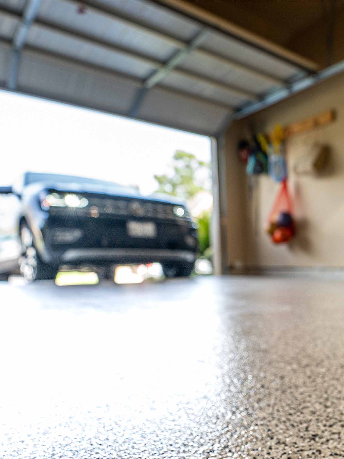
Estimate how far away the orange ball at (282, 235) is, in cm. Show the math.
Endpoints: (271, 235), (293, 235)
Actual span ≈ 31.7 cm
Span in the image = 293 − 271 = 22 px
Focal length ≈ 380 px
Depth = focal length × actual span / span in the image = 380 × 31.7 / 22 = 547.5 cm
